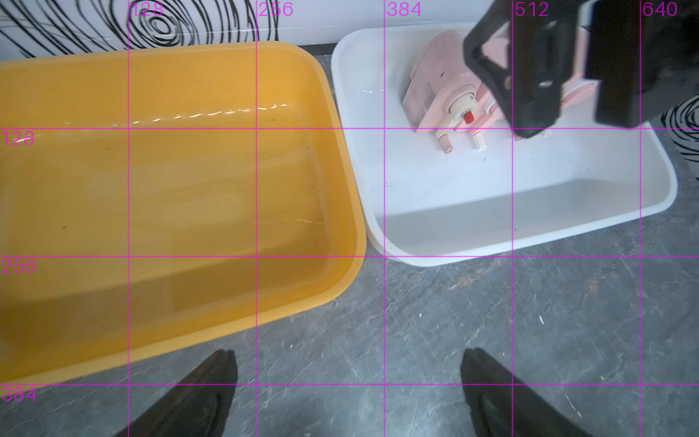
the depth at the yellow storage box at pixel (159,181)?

26.4 cm

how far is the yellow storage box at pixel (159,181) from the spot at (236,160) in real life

8.2 cm

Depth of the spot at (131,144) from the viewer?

26.9 cm

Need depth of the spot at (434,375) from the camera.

24.9 cm

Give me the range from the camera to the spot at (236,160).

28.1 cm

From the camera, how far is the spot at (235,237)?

25.8 cm

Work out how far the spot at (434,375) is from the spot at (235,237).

24.5 cm

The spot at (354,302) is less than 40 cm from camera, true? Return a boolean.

true

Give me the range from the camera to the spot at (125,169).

26.2 cm

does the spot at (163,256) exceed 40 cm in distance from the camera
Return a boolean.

false

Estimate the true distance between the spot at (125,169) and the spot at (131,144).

2.8 cm

